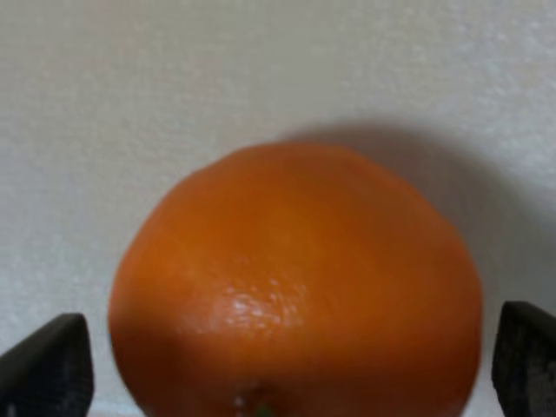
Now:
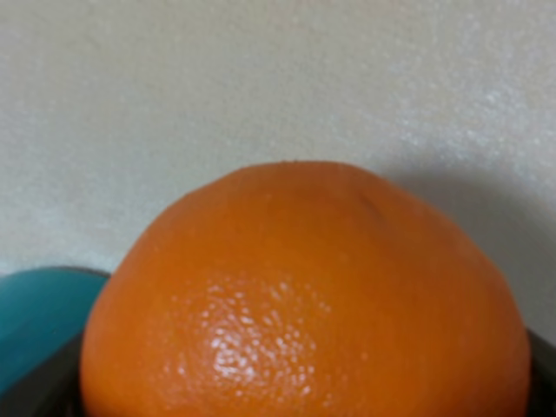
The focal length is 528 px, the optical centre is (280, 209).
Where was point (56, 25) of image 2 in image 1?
out of view
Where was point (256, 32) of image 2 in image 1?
out of view
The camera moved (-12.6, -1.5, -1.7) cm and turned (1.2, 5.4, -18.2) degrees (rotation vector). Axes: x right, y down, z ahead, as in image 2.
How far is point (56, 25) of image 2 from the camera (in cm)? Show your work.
In image 1: out of view, so can't triangulate
Depth by eye: about 16.0 cm
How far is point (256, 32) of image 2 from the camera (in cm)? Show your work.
In image 1: out of view, so can't triangulate
Depth by eye: about 15.0 cm
